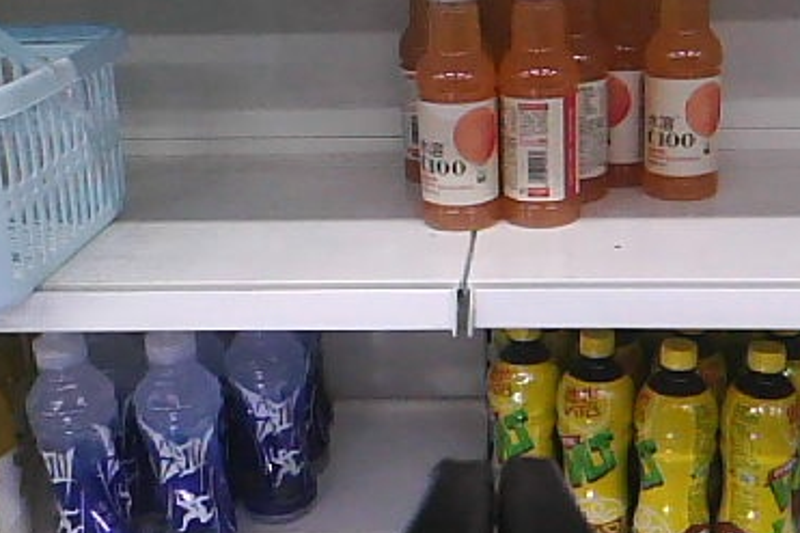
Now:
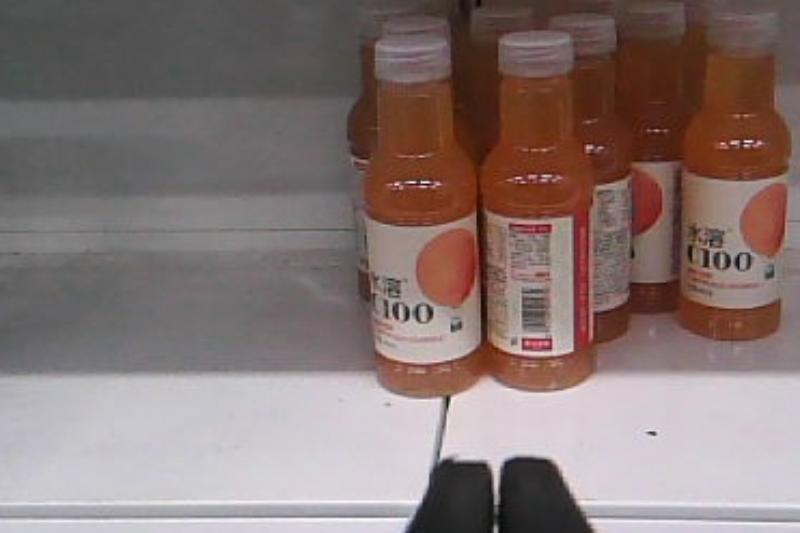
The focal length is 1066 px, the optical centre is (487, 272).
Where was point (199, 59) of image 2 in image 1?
[284, 3]
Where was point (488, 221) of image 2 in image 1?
[504, 103]
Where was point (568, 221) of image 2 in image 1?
[560, 101]
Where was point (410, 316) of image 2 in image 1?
[449, 170]
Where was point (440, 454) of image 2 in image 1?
[471, 259]
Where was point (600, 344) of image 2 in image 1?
[584, 203]
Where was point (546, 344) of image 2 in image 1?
[545, 192]
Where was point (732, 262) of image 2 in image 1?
[679, 140]
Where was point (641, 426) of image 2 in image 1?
[611, 243]
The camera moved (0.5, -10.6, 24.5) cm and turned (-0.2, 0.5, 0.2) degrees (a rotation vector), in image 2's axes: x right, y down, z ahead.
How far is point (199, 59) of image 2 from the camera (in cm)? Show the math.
Match in image 1: (284, 3)
Lens distortion: small
Corrected for the turn = (284, 3) rotated by (0.2, -0.5, -0.2) degrees = (273, -1)
Shift in x = 273 - 199 = 74 px
Pixels from centre = 273 - 487 = -214 px
Depth = (focal length · move right - pixels from centre · move ahead) / shift = (1066 · 0.5 - (-214) · 24.5) / 74 = (533 - (-5243)) / 74 = 5776 / 74 = 78.1 cm
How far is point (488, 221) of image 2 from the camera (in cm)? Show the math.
Match in image 1: (504, 103)
Lens distortion: small
Corrected for the turn = (504, 103) rotated by (0.2, -0.5, -0.2) degrees = (494, 99)
Shift in y = 99 - 221 = -122 px
Pixels from centre = 99 - 272 = -173 px
Depth = (focal length · move down - pixels from centre · move ahead) / shift = (1066 · (-10.6) - (-173) · 24.5) / (-122) = (-11299.6 - (-4238.5)) / (-122) = -7061.1 / (-122) = 57.9 cm
